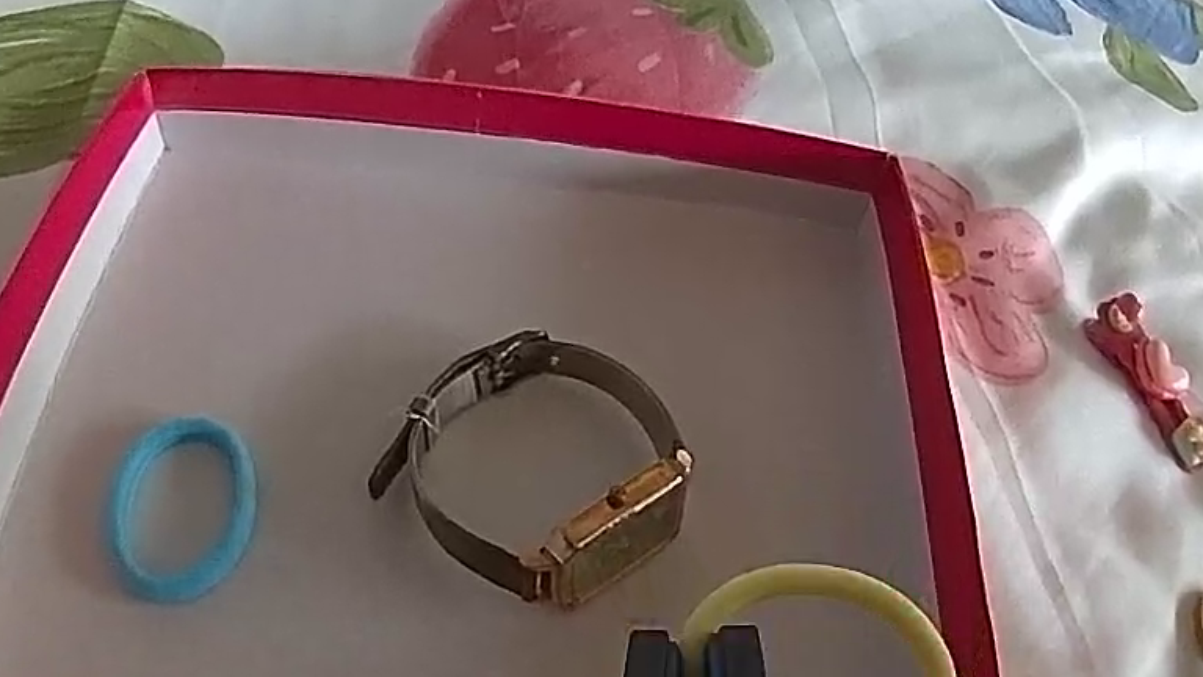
- the brown-strap gold watch seen at (608, 538) - width: 0.062 metres
- larger camera distance the brown-strap gold watch seen at (608, 538) or the shallow red-rimmed box seen at (173, 99): the shallow red-rimmed box
